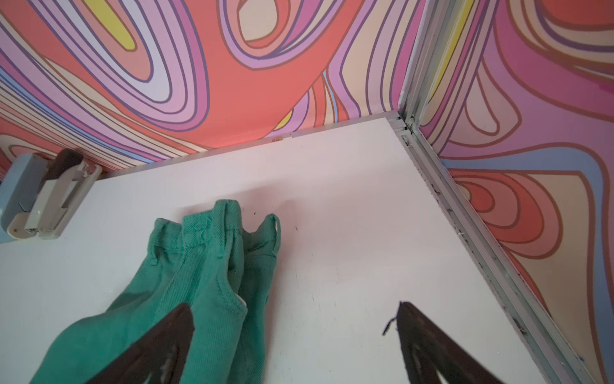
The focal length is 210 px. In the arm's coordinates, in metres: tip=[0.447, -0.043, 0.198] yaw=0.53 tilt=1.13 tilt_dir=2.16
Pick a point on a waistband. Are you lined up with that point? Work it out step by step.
Waistband: pixel (197, 236)
Spot straight below the gripper: (318, 349)
Offset right in the picture ≈ -0.132 m
Offset up in the picture ≈ 0.097 m
Picture right, in the arm's axes = (cos(yaw), sin(yaw)) = (cos(0.53), sin(0.53)) = (0.863, 0.506)
Picture up, in the arm's axes = (-sin(yaw), cos(yaw)) = (-0.506, 0.863)
Move = offset right × picture right + offset up × picture up = -0.132 × (0.863, 0.506) + 0.097 × (-0.506, 0.863) = (-0.163, 0.017) m
Target = tip + move = (0.447, -0.043) + (-0.163, 0.017) = (0.284, -0.026) m
Distance to move = √((-0.163)² + 0.017²) = 0.164 m
Lined up (within 0.02 m)? 0.164 ≥ 0.02, so no
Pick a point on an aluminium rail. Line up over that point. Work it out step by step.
Aluminium rail: pixel (465, 216)
Spot straight below the gripper: (318, 349)
Offset right in the picture ≈ 0.228 m
Offset up in the picture ≈ 0.154 m
Picture right, in the arm's axes = (cos(yaw), sin(yaw)) = (cos(0.53), sin(0.53)) = (0.863, 0.506)
Picture up, in the arm's axes = (-sin(yaw), cos(yaw)) = (-0.506, 0.863)
Move = offset right × picture right + offset up × picture up = 0.228 × (0.863, 0.506) + 0.154 × (-0.506, 0.863) = (0.119, 0.248) m
Target = tip + move = (0.447, -0.043) + (0.119, 0.248) = (0.566, 0.205) m
Distance to move = √(0.119² + 0.248²) = 0.275 m
Lined up before the move (within 0.02 m)? 0.275 ≥ 0.02, so no
